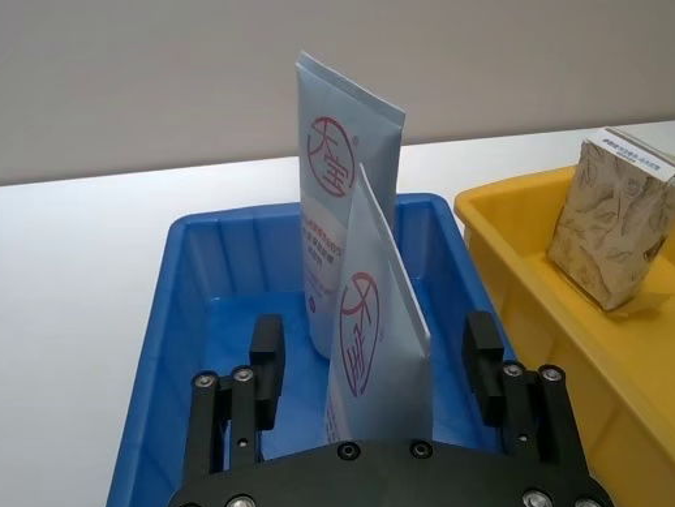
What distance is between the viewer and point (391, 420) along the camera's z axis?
0.524 ft

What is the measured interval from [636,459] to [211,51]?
0.419 metres

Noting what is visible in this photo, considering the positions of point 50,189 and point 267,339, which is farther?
point 50,189

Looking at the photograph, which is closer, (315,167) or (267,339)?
(267,339)

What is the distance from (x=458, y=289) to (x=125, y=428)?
184mm

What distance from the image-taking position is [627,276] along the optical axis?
0.322 m

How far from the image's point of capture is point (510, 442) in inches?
5.34

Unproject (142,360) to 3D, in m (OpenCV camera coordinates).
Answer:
(-0.095, 0.052, 0.252)

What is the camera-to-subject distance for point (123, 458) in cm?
21.2

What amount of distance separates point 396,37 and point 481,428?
0.352 metres

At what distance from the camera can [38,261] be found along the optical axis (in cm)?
40.0

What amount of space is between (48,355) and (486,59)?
452 mm

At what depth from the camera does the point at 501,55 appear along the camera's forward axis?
504 mm

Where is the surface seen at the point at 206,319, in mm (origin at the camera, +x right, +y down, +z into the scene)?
(-90, 46, 355)

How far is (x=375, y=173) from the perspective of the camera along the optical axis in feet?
0.736

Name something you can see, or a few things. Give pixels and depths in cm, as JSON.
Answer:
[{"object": "taller pouch", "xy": [338, 180], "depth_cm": 24.6}, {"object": "blue tray", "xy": [186, 297], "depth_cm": 32.0}]

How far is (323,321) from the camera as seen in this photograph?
0.985ft

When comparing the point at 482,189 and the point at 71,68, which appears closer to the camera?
the point at 482,189
